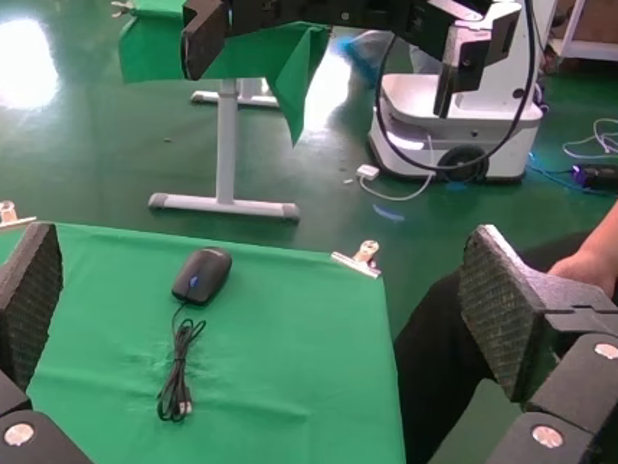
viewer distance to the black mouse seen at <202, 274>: 3 feet.
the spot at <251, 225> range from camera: 7 feet.
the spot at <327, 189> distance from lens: 8 feet.
